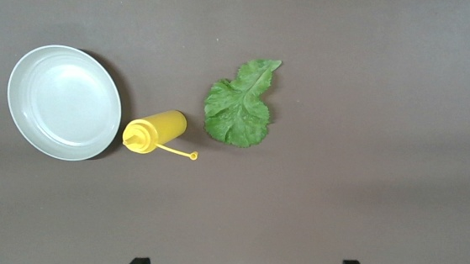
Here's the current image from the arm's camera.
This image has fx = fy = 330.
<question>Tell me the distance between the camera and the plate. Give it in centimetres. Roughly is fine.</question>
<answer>The plate appears at a camera distance of 57 centimeters.</answer>
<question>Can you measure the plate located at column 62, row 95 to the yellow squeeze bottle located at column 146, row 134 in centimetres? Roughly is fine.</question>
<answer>The real-world distance between the plate located at column 62, row 95 and the yellow squeeze bottle located at column 146, row 134 is approximately 25 centimeters.</answer>
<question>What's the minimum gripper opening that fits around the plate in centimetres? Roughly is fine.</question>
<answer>The true width of the plate is 20 centimeters.</answer>
